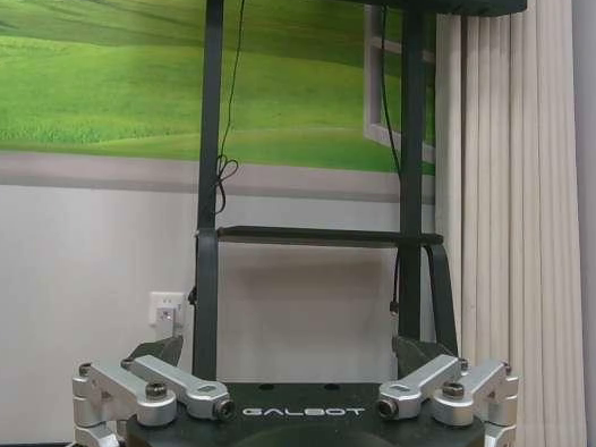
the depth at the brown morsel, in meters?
Brown morsel not found.

